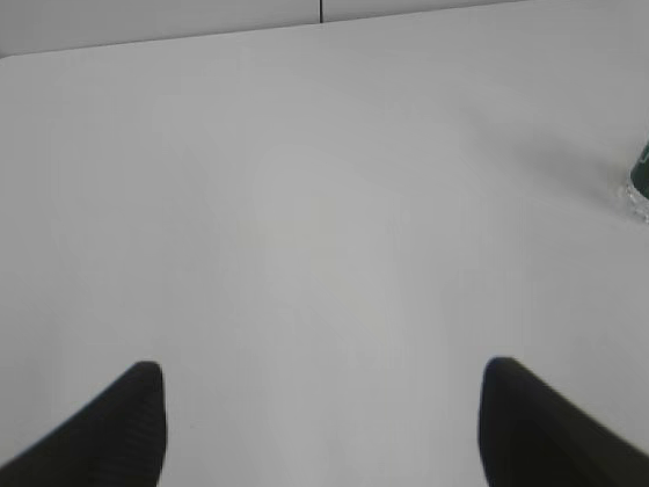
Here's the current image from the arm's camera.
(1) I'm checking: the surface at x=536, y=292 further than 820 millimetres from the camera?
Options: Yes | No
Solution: No
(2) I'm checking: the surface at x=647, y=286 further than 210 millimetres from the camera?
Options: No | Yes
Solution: Yes
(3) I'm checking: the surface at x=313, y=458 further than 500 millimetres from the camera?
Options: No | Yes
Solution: No
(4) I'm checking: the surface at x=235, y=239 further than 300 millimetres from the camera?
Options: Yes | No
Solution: Yes
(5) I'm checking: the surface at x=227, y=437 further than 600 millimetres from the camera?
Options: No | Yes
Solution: No
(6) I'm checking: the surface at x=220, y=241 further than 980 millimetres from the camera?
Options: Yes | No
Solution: No
